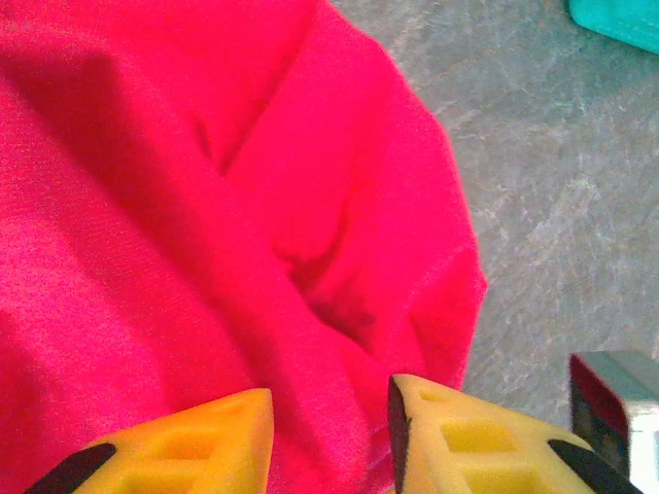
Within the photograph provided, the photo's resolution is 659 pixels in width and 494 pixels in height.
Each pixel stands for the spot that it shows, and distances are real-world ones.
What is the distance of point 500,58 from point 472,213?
0.338 feet

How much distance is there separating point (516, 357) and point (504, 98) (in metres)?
0.184

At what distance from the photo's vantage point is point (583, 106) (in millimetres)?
311

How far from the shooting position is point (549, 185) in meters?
0.298

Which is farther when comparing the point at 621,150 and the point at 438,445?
the point at 621,150

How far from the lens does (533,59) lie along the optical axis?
277mm

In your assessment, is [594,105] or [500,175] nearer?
[500,175]

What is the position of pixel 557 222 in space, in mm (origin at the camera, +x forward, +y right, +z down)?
(308, 178, -19)

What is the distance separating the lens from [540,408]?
319mm

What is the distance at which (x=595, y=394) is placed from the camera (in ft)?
0.420

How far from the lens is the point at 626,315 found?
377 mm

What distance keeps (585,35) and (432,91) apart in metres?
0.166

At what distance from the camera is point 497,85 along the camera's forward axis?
261 millimetres

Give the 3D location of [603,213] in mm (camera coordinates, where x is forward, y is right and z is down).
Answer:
(341, 237, -29)

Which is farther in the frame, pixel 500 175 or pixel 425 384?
pixel 500 175

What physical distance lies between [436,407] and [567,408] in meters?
0.341

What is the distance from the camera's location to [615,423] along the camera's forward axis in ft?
0.390

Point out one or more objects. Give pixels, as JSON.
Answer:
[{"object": "red cloth", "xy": [206, 206]}]
